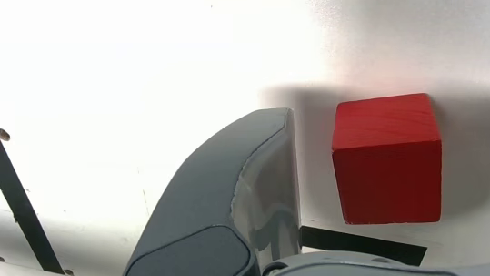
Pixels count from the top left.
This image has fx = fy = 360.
will need to grip the red cube, how wide is it
39 mm
